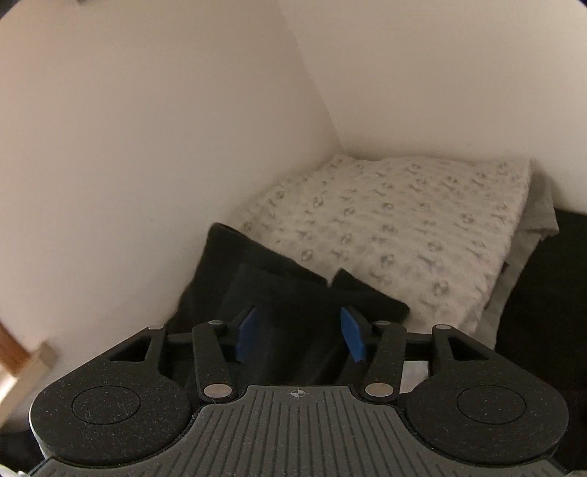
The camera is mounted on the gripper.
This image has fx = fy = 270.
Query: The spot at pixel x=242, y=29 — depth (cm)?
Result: 30.8cm
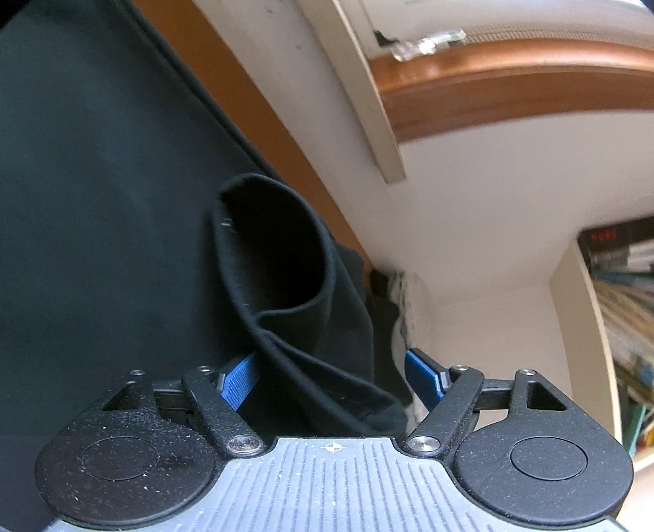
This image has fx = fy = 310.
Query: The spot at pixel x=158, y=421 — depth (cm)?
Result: 6.4cm
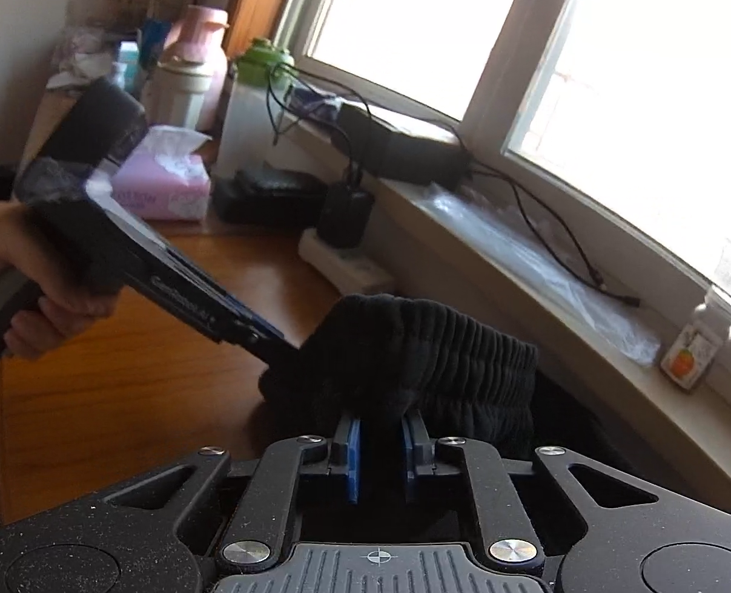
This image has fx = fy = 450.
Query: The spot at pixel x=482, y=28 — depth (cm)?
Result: 54.6cm
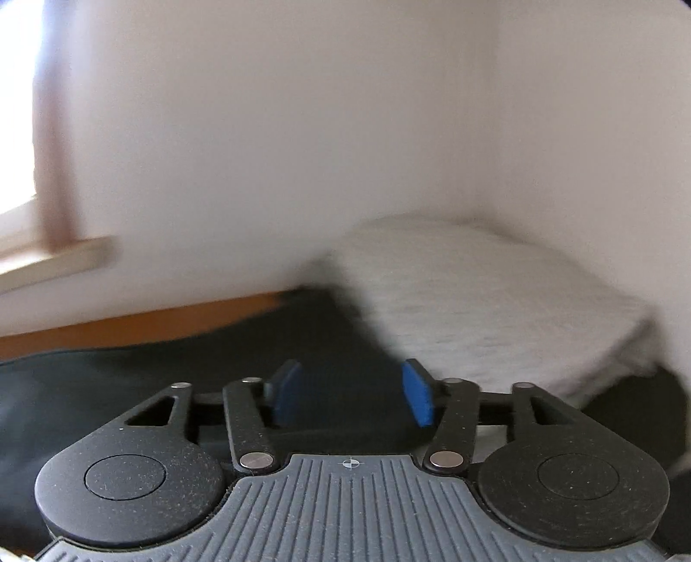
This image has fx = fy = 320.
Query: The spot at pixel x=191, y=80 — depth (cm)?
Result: 26.4cm
